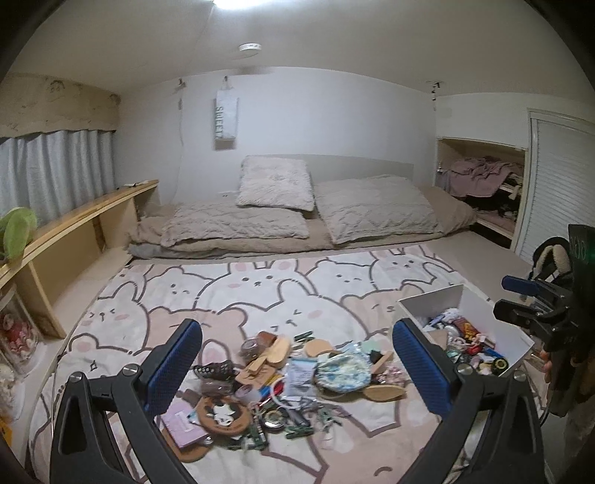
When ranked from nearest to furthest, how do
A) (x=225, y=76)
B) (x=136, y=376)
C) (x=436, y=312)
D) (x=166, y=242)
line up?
(x=136, y=376)
(x=436, y=312)
(x=166, y=242)
(x=225, y=76)

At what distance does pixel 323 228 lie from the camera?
43.68 inches

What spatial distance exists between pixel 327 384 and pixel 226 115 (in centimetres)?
126.0

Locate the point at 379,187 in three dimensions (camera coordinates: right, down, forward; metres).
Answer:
(0.483, -0.390, 1.221)

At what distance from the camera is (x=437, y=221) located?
3.732 ft

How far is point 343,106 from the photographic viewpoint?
3.917 feet

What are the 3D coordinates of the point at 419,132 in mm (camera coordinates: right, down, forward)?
(916, -909, 1333)

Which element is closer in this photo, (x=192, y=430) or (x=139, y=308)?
(x=192, y=430)

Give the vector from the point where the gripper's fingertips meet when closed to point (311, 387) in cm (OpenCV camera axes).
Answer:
(3.1, 23.1, 27.4)

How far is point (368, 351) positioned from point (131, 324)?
66.9 centimetres

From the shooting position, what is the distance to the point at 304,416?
1.182ft

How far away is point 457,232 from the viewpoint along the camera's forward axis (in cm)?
118.0

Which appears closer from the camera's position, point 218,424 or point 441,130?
point 218,424

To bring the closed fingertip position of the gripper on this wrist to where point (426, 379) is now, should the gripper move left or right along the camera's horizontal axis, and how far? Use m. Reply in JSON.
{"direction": "right", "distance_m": 0.052}

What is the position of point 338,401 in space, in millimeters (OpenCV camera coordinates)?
(86, 294, 388)

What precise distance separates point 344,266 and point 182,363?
856 mm

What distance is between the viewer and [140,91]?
892mm

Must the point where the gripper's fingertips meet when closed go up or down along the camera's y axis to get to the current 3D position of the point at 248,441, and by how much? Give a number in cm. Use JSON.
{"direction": "down", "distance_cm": 29.9}

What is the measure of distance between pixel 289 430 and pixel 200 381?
19.7 centimetres

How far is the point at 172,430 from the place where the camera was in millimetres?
270

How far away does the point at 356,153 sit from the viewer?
134.3 centimetres

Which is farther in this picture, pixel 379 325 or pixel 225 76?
pixel 225 76

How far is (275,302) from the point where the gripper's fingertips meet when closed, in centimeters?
58.9

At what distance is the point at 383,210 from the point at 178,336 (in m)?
1.180

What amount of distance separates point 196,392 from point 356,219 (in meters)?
0.973

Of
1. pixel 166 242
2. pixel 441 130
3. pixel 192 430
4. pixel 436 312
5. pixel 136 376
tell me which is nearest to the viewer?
pixel 136 376

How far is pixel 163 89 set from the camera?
937mm
